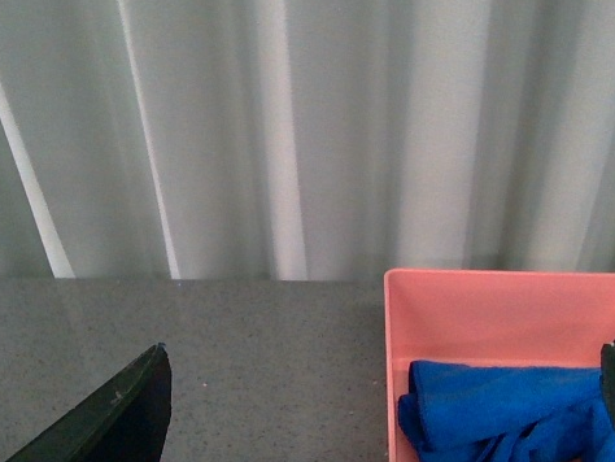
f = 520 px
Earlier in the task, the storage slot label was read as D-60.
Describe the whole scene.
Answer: A pink bin holding a crumpled blue cloth sits at the right on a speckled grey surface. Pale grey curtain-like material hangs in folds behind it. Dark gripper fingers poke in at the lower left and the right edge.
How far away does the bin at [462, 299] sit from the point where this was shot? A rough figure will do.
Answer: I'd say 49 centimeters.
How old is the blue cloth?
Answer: I can't tell the age of the blue cloth from a photo.
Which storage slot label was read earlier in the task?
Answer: The storage slot label was read as D-60.
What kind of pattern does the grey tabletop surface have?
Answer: Fine speckles
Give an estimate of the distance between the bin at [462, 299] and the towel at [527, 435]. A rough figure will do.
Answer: Close to 15 centimeters.
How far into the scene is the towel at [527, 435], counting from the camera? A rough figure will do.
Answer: Somewhere near 37 centimeters.
